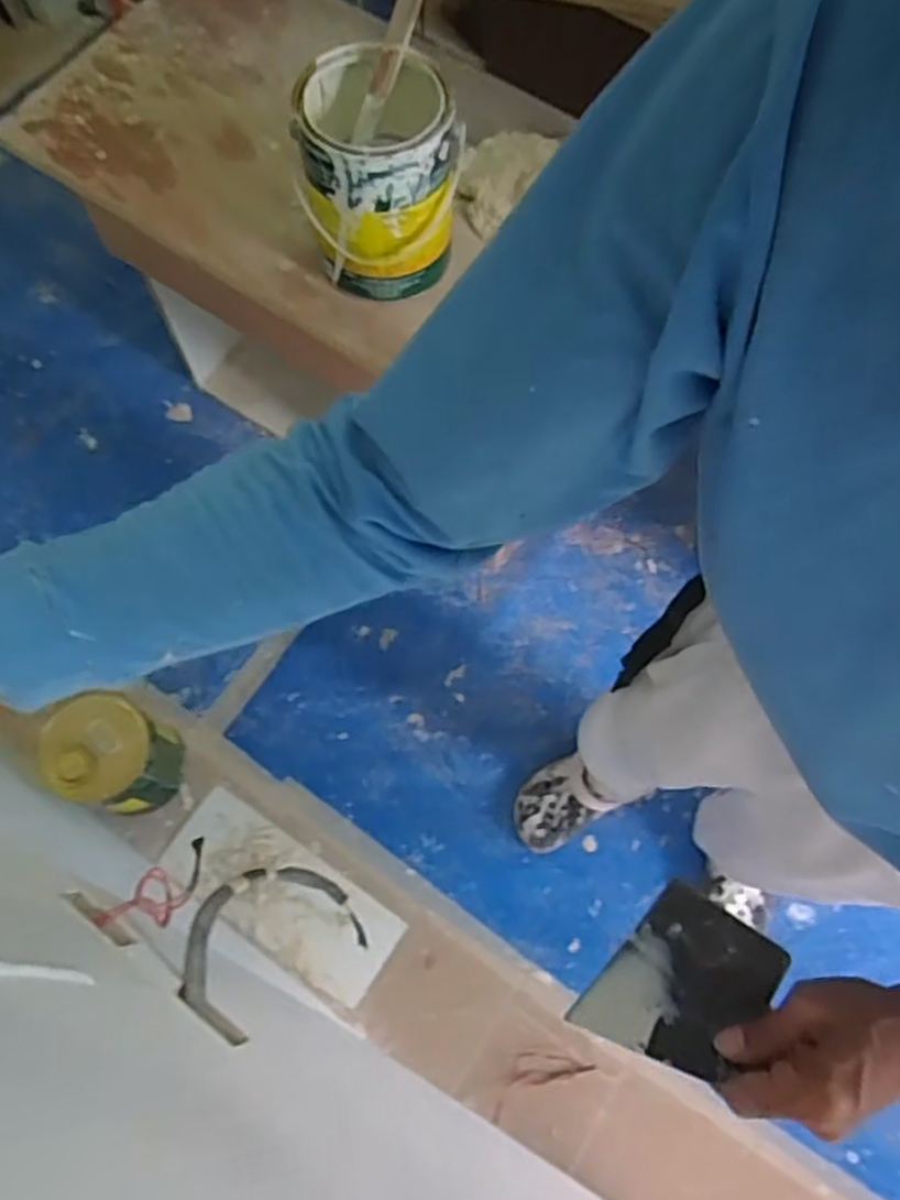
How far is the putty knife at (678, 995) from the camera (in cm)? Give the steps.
Edge pixels: (723, 907), (628, 1050)
Real size across the view: about 11.4 cm
Size in pixels = sqrt((723 - 628)^2 + (1050 - 907)^2) = 172 px
Focal length: about 830 px
Depth = focal length * real size / size in pixels = 830 * 11.4 / 172 = 55.0 cm
